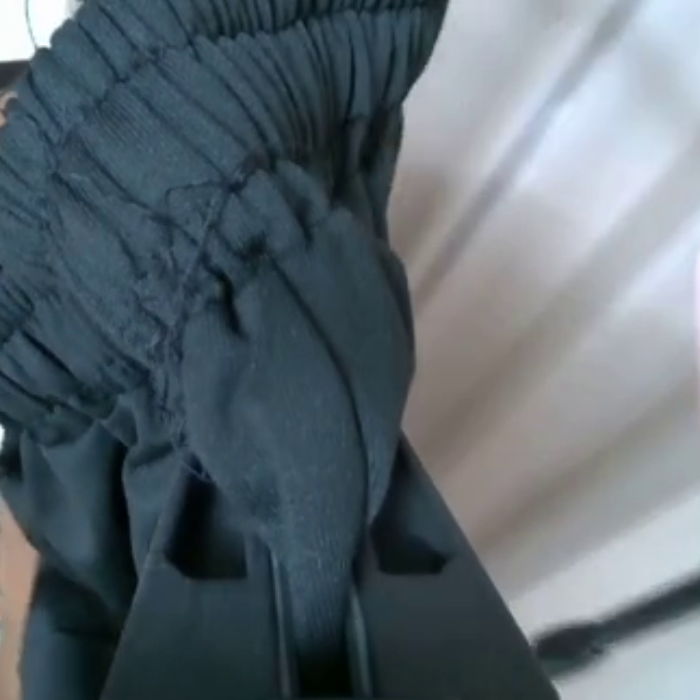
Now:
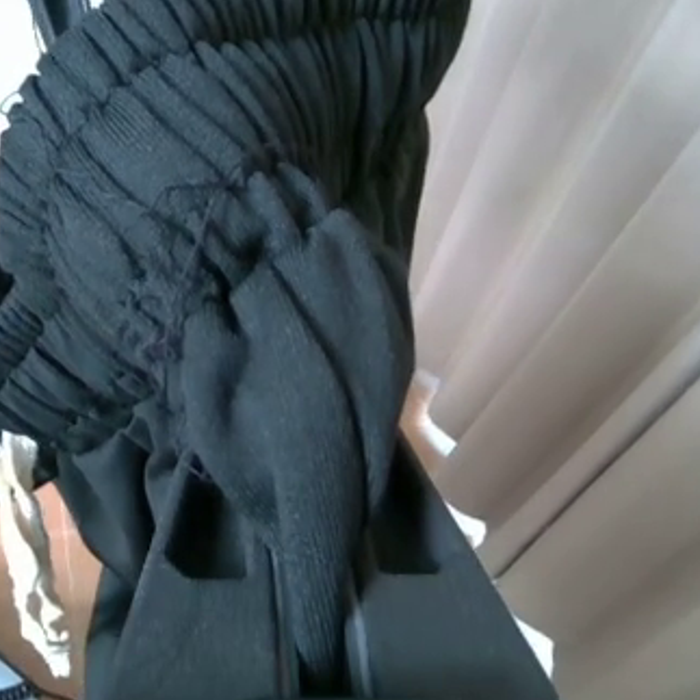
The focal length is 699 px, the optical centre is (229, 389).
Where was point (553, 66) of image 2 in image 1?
out of view
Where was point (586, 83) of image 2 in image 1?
out of view
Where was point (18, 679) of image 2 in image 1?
out of view
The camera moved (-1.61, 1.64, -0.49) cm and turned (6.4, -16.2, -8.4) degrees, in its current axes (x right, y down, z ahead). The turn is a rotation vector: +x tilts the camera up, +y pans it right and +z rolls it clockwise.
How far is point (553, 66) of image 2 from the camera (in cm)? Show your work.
Same point in image 1: out of view, so can't triangulate
Depth by eye ~ 111.2 cm
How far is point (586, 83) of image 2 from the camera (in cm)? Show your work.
Same point in image 1: out of view, so can't triangulate
Depth by eye ~ 104.2 cm
